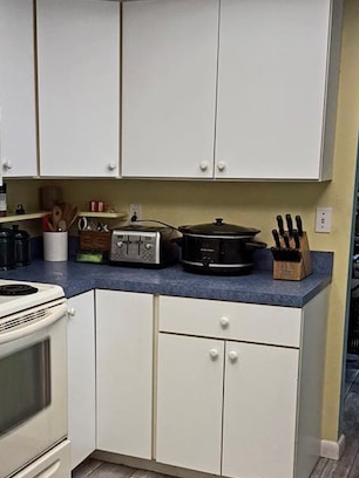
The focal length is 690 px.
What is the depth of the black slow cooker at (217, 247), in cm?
310.5
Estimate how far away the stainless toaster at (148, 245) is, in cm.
330.7
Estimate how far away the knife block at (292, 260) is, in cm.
302.7
